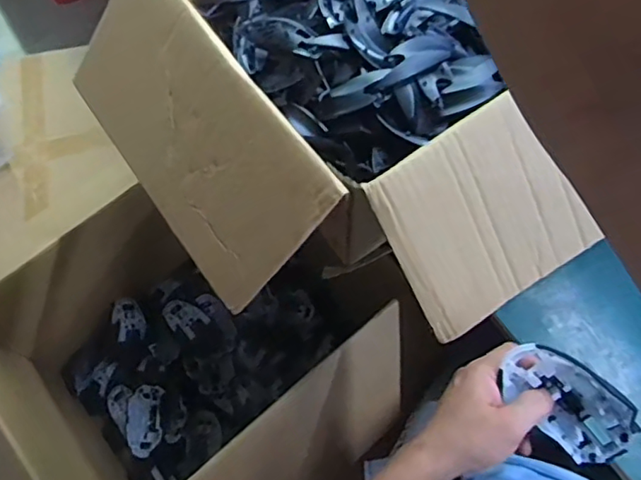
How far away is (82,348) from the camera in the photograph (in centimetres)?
95.6

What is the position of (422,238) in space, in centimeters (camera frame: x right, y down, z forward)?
(8.5, -0.2, 47.0)

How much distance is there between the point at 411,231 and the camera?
1.523 feet

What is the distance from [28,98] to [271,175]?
78.8 cm

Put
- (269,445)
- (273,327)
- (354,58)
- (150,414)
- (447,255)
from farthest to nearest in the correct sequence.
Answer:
(273,327), (150,414), (269,445), (354,58), (447,255)

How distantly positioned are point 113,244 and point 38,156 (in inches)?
8.77

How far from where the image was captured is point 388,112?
1.807ft

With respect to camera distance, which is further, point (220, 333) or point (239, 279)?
point (220, 333)

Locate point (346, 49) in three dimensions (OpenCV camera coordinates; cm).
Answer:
(2.6, -19.5, 56.4)

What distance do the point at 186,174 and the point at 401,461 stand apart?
1.052 feet

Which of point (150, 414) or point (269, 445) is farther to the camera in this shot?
point (150, 414)

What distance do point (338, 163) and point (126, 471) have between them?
2.279 feet

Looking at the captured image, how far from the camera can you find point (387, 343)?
2.362 ft

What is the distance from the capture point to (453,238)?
0.481 m

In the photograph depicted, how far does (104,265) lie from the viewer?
0.970 m

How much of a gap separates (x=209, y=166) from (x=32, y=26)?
134.3 centimetres

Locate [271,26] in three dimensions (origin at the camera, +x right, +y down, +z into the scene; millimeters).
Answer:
(-52, -226, 578)

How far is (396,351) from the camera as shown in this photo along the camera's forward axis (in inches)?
28.68

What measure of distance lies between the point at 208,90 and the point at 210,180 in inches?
3.24

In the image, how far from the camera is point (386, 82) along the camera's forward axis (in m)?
0.562

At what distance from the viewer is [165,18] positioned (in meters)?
0.518

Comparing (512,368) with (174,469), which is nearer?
(512,368)

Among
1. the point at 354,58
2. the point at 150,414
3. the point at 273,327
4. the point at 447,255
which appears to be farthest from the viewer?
the point at 273,327
